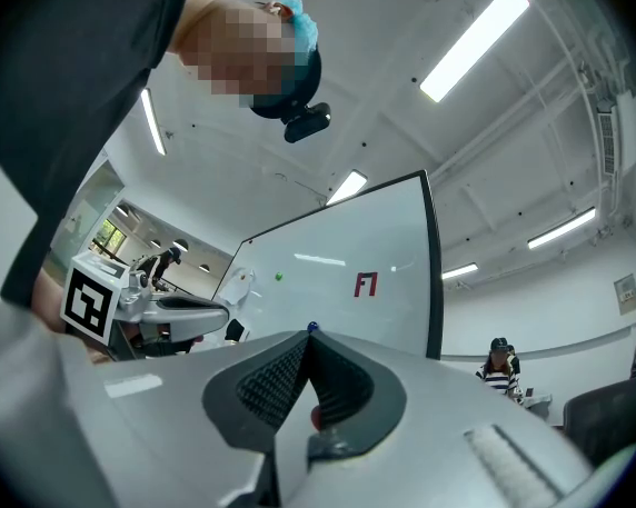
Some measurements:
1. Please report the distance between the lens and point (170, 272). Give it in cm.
Close to 402 centimeters.
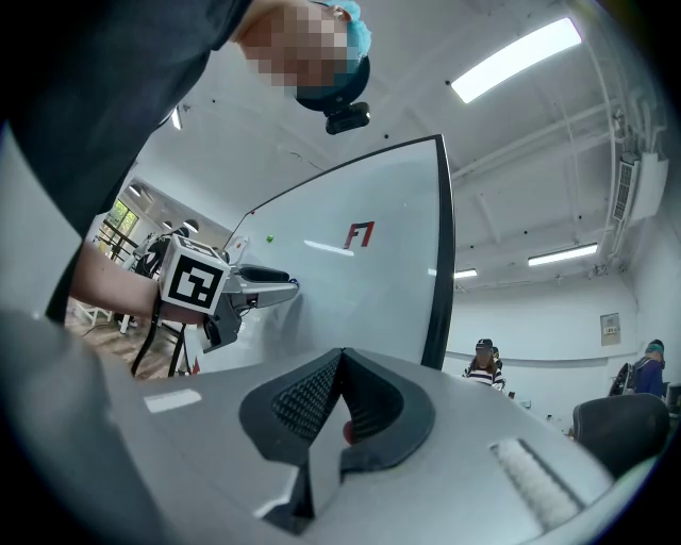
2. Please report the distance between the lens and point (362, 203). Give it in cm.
Close to 32 centimeters.
